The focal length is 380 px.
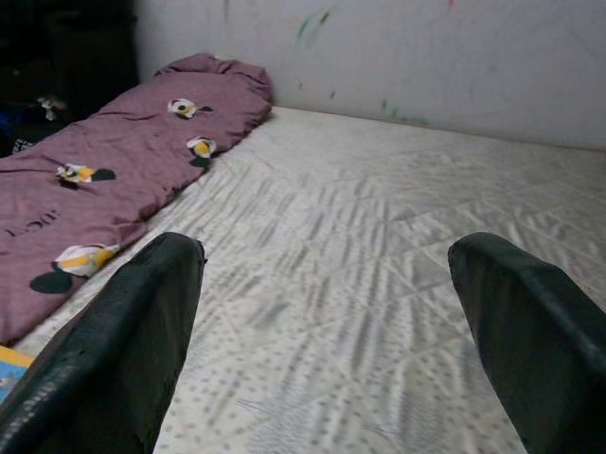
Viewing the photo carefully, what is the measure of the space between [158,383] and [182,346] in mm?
15

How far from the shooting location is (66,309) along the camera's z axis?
53.6 cm

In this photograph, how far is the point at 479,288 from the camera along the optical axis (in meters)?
0.090

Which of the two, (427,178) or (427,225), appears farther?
(427,178)

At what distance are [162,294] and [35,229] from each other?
0.725 m

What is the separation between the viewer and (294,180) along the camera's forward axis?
89.4cm

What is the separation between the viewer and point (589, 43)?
1029 mm

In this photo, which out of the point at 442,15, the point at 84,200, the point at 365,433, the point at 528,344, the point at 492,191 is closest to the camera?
the point at 528,344

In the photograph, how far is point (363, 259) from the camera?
65.5cm

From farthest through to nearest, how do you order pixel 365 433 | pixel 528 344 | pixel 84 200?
pixel 84 200
pixel 365 433
pixel 528 344

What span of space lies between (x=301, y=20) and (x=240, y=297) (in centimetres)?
101.0

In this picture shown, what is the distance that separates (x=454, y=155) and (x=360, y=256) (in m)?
0.570

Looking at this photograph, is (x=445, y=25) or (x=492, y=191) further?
(x=445, y=25)

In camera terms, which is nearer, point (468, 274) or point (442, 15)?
point (468, 274)

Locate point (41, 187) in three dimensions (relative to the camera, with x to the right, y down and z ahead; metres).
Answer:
(-0.536, -0.072, 0.788)

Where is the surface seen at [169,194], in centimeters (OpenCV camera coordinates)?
(-27.6, -5.9, 79.6)

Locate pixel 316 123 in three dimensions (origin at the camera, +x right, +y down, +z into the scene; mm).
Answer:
(46, -319, 1237)

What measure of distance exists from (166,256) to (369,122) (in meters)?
1.263

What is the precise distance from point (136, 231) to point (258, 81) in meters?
0.780

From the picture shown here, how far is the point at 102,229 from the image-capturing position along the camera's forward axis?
2.197ft

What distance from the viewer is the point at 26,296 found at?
0.524 metres

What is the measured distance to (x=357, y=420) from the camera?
0.418 meters

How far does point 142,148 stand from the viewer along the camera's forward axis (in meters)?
0.947
